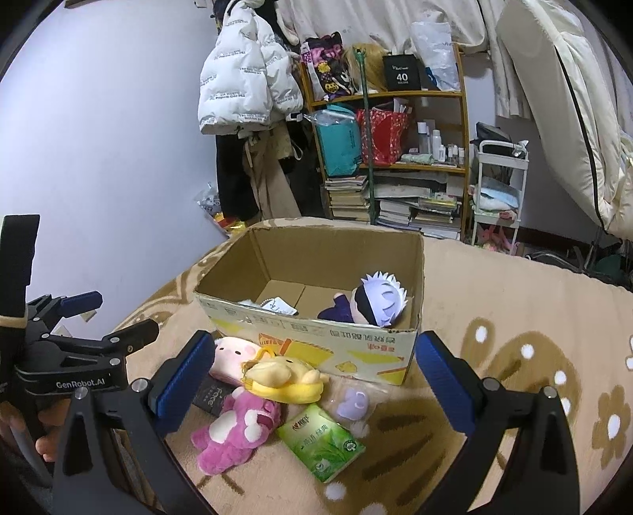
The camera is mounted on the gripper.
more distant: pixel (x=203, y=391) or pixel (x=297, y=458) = pixel (x=203, y=391)
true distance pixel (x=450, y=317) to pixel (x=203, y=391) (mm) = 334
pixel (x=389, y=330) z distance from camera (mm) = 177
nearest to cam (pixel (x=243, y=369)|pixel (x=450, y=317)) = pixel (x=243, y=369)
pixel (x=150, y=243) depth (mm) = 1030
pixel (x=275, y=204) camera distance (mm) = 1217
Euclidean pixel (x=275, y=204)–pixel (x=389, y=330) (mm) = 1127
